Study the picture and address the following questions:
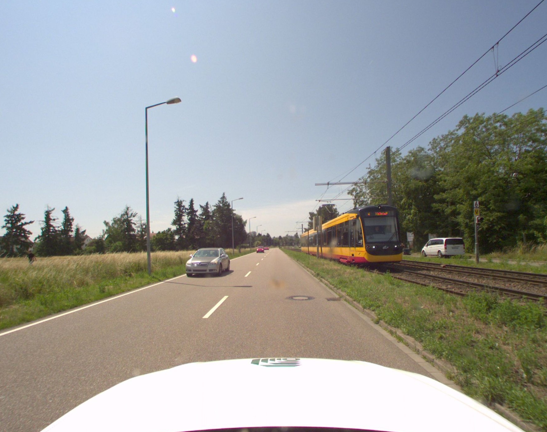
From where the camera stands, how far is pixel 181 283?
42.8 feet

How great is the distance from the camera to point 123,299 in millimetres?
8880

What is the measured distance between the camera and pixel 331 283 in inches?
431

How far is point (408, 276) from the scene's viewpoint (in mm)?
13317

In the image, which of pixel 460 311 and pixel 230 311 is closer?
pixel 460 311

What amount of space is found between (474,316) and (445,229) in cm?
3245

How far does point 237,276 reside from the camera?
15545 millimetres

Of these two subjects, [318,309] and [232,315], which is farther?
[318,309]

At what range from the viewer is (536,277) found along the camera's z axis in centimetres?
1123

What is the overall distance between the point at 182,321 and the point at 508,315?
5717mm

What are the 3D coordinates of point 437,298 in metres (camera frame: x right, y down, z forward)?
(3.42, 1.70, 6.14)

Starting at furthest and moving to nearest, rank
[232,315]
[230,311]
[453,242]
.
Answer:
1. [453,242]
2. [230,311]
3. [232,315]

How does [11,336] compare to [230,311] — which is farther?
[230,311]

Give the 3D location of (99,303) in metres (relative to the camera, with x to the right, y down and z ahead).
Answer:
(-4.94, 2.48, 8.31)

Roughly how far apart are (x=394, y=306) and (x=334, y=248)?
16327 millimetres

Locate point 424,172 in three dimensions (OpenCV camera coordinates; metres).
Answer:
(17.25, -4.72, 35.17)

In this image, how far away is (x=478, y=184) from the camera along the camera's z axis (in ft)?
87.7

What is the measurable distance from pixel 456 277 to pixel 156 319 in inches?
452

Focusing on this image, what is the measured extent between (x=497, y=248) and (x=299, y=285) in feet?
78.0

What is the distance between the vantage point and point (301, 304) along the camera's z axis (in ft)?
25.5

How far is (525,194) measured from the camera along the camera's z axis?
23.5 meters

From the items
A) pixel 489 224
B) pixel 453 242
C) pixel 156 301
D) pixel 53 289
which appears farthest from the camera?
pixel 453 242

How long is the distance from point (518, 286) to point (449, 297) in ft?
16.1
